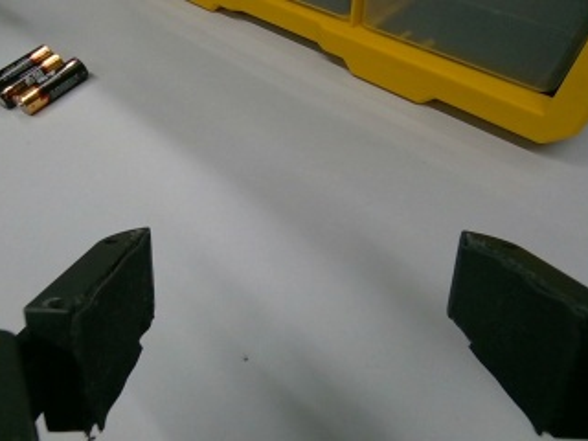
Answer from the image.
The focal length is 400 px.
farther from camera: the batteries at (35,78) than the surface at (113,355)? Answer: Yes
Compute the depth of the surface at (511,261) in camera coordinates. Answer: ~3.3 inches
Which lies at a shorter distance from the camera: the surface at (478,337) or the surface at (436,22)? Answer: The surface at (478,337)
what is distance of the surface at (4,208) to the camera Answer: ~7.7 inches
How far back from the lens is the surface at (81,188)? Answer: ~8.0 inches
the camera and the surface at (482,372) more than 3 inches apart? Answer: Yes
